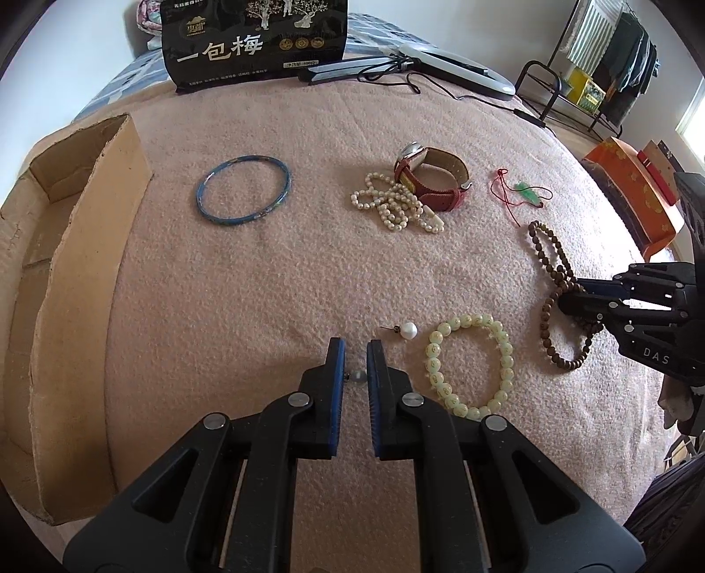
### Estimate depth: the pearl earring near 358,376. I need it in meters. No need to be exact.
0.13 m

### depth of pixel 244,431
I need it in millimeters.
65 mm

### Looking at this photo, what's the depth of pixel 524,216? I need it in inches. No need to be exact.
8 in

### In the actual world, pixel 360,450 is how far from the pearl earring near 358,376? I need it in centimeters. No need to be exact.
4 cm

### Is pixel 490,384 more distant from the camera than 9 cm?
yes

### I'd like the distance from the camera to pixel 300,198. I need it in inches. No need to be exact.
7 in

